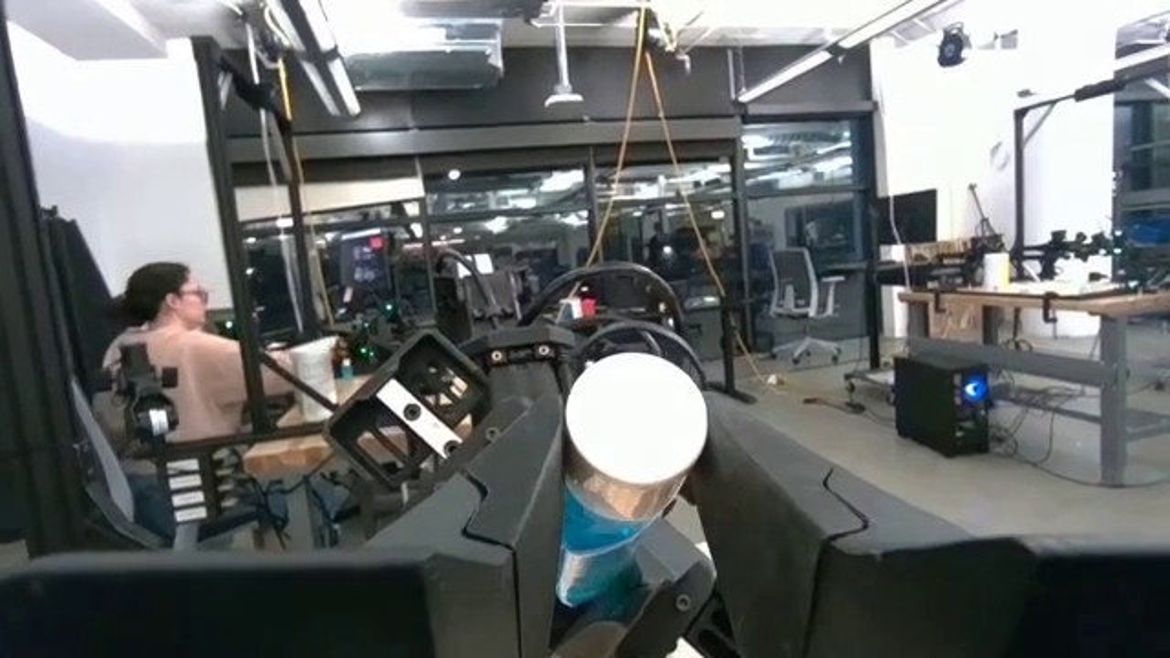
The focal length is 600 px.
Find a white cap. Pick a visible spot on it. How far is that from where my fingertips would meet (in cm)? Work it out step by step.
Where the fingertips would meet: pixel (639, 425), depth ≈ 10.9 cm
White cap: pixel (635, 408), depth ≈ 9.8 cm
Ahead = object depth - fingertip depth = 9.8 - 10.9 = -1.1 cm
Right of the fingertips ≈ -0.2 cm
Down from the fingertips ≈ -0.5 cm
Straight-line distance = √(ahead² + right² + down²) = √((-1.1)² + (-0.2)² + (-0.5)²) = 1.2 cm
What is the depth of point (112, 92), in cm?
345.5
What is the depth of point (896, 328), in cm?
474.5
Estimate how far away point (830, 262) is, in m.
5.328
